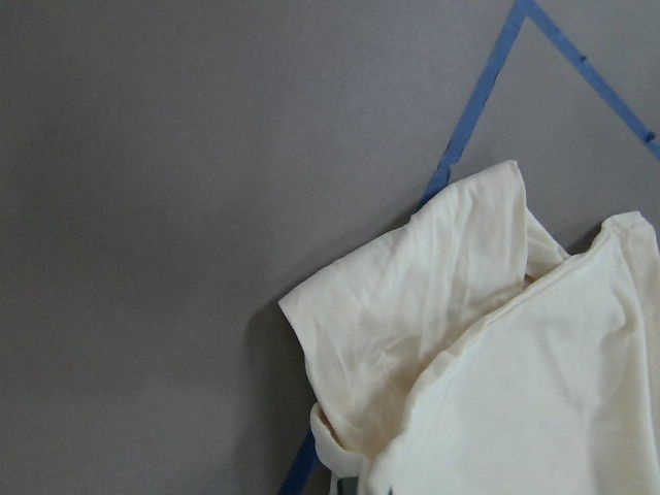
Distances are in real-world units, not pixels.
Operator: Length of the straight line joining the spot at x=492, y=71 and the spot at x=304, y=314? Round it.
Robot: 17 cm.
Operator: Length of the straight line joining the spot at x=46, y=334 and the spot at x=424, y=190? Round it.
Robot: 18 cm.
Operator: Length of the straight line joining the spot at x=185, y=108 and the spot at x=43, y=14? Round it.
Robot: 6 cm.
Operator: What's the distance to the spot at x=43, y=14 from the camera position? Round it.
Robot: 17 cm.
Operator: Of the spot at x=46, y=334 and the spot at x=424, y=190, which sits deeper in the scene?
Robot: The spot at x=424, y=190.
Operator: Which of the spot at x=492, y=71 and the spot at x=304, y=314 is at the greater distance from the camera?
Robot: The spot at x=492, y=71.
